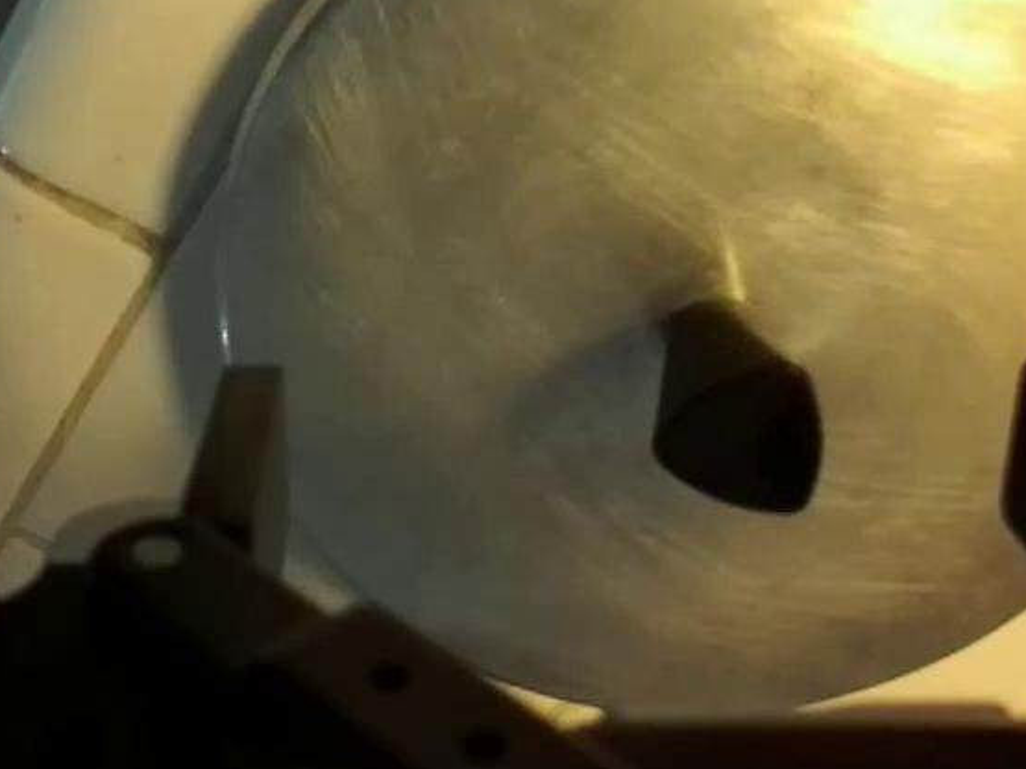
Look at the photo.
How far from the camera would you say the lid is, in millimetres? 197 mm.
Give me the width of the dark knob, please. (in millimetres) 21 mm.
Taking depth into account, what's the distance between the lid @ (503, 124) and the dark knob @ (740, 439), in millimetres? 56 mm.
